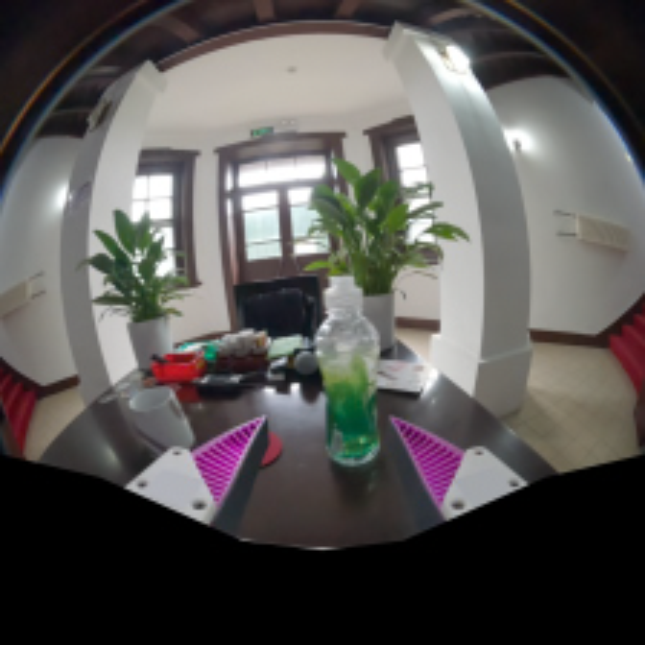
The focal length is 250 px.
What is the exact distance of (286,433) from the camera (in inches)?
13.79

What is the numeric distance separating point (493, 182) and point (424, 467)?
134.0cm

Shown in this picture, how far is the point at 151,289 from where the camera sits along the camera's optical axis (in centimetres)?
60.1

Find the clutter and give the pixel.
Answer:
[217,361]

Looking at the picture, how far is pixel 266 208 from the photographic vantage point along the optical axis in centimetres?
331.9

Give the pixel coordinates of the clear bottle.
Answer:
(349, 390)

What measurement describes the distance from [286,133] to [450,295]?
306.9 cm

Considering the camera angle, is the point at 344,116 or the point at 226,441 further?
the point at 344,116

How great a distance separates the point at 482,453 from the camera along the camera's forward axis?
0.080m

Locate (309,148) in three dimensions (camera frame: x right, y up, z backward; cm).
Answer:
(-21.1, 249.9, -300.7)

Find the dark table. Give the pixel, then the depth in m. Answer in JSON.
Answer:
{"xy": [303, 496], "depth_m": 0.231}

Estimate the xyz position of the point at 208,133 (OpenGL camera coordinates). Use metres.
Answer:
(-1.718, 2.788, -2.628)

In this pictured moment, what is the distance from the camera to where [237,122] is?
2563 mm

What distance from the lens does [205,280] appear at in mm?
3222

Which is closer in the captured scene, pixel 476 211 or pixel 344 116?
pixel 476 211

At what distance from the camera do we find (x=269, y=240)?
3445mm

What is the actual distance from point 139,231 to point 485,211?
1373mm

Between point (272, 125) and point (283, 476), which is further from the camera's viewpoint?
point (272, 125)

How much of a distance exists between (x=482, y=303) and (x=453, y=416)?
0.900 meters

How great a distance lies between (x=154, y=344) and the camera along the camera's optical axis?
622mm
